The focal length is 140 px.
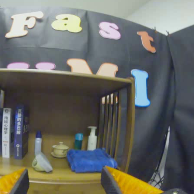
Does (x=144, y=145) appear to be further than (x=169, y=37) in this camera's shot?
No

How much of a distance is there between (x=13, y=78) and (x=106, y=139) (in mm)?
524

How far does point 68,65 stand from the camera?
927 mm

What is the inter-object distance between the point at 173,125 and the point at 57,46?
3.850ft

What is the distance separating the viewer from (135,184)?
0.320 ft

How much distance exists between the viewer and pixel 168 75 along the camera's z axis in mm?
1181

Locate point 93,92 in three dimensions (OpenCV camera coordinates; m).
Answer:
(-0.018, -0.024, 0.714)

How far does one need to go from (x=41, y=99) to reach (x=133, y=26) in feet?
4.011

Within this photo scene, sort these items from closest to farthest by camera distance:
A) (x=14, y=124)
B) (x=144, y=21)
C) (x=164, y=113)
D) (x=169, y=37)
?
(x=14, y=124)
(x=164, y=113)
(x=169, y=37)
(x=144, y=21)

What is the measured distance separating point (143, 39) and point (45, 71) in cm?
117.6

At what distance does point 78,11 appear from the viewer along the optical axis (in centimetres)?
112.7

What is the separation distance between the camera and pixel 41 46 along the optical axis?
2.975ft

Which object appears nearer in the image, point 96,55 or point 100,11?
point 96,55

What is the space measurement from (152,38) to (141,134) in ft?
3.552

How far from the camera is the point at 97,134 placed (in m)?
0.752

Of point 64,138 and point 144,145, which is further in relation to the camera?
point 144,145

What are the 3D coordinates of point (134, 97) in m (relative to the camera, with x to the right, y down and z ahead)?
(0.131, 0.000, 0.491)

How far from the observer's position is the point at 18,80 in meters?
0.491

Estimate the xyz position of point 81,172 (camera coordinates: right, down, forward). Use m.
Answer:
(-0.043, 0.300, 0.435)

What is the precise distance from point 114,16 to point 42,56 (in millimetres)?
905

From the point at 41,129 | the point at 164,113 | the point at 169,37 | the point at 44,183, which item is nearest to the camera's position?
the point at 44,183

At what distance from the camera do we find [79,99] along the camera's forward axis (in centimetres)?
80.0

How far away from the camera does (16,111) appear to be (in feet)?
1.723
